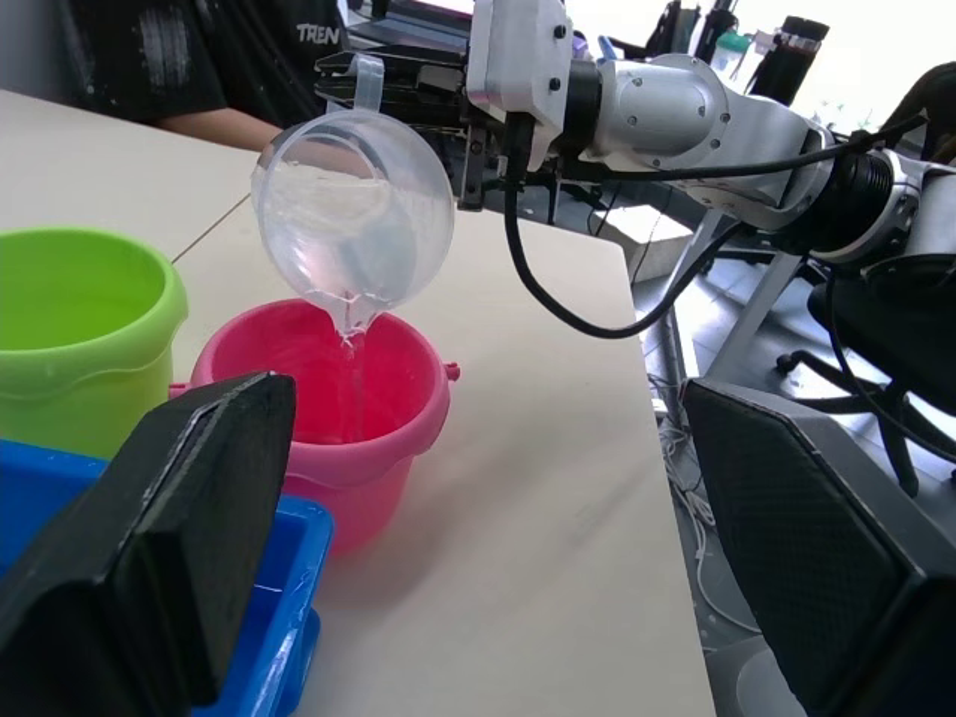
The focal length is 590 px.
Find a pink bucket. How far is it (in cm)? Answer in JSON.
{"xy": [356, 478], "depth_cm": 25.8}
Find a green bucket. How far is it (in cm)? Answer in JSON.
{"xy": [87, 374], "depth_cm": 25.8}
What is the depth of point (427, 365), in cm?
30.9
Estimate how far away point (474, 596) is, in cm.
29.5
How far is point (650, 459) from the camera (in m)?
0.41
